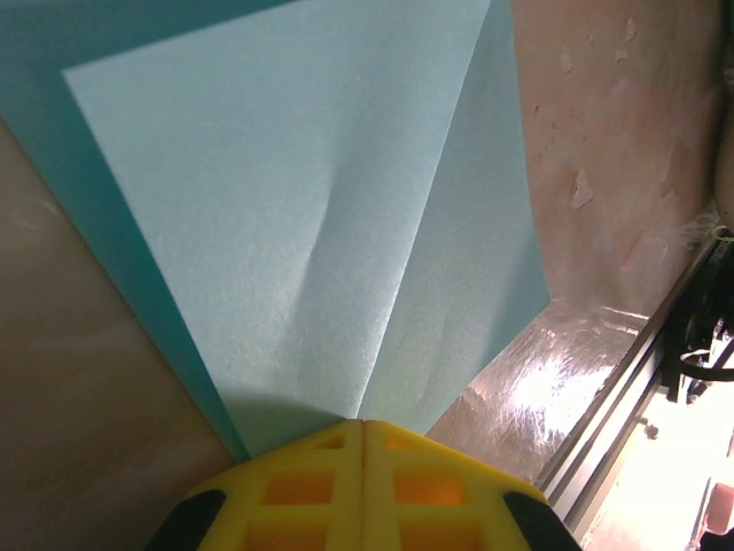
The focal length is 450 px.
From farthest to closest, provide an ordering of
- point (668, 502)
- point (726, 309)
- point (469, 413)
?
point (668, 502), point (726, 309), point (469, 413)

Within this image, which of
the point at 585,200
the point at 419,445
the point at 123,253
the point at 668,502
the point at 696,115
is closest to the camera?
the point at 123,253

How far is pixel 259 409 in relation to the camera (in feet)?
0.255

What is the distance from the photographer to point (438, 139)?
0.095 meters

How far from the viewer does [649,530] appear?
0.370 m

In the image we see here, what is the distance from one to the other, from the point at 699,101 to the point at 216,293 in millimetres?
263

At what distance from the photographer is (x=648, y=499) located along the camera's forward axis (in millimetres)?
338

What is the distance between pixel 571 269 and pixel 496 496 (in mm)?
113

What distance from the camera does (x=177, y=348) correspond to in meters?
0.065

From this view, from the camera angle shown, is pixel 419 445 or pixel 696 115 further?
pixel 696 115

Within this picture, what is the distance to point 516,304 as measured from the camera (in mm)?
133

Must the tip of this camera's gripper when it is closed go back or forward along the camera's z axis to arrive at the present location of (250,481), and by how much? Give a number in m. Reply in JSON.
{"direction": "back", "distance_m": 0.027}

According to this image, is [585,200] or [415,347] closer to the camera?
[415,347]

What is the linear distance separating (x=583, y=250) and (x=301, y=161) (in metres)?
0.124

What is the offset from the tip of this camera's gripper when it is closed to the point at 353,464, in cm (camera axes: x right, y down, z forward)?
(-0.2, -0.5, -2.2)

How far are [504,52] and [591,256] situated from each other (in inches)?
3.62

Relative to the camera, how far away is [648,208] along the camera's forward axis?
0.662 feet

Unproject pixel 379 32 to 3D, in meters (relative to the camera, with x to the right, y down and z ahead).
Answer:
(0.003, -0.043, 0.079)

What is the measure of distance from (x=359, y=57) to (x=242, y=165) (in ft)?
0.097

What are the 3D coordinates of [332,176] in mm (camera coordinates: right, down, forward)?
(-5, -18, 78)

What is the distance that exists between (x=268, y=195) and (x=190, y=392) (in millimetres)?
32

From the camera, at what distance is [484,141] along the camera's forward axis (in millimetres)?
106

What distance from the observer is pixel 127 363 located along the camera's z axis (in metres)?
0.061

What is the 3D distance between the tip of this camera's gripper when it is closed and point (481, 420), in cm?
5.3

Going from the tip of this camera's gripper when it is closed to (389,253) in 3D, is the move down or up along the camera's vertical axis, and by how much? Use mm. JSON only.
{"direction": "up", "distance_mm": 40}

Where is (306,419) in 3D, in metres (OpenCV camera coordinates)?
(-0.010, 0.027, 0.085)

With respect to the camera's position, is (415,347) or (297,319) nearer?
(297,319)
